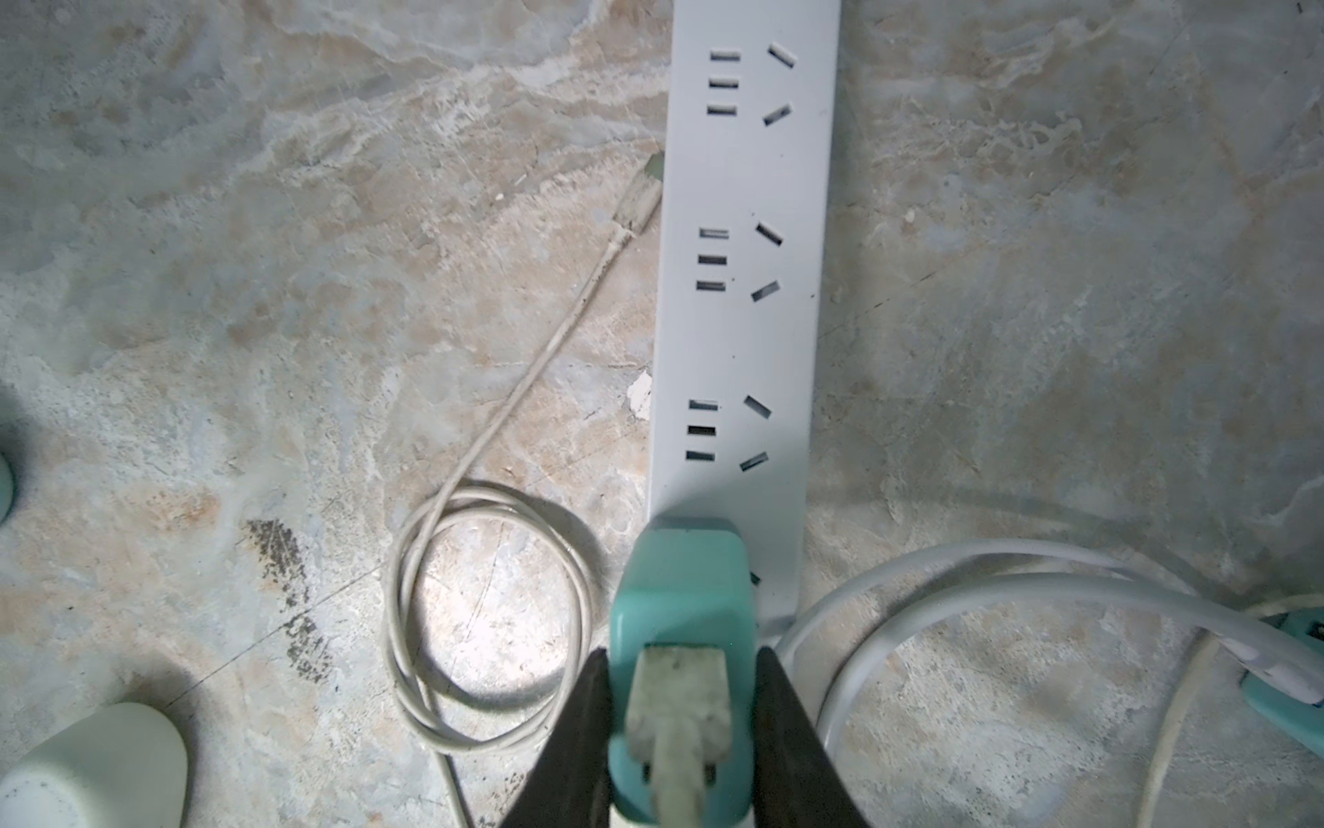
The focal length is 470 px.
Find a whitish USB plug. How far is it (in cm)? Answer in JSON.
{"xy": [678, 687], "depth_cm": 6.8}
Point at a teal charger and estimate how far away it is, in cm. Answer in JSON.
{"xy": [681, 588], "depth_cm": 7.7}
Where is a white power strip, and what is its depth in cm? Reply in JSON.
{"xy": [745, 345], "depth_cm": 12.2}
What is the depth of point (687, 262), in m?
0.12
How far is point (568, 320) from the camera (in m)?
0.15
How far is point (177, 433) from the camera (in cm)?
15.9
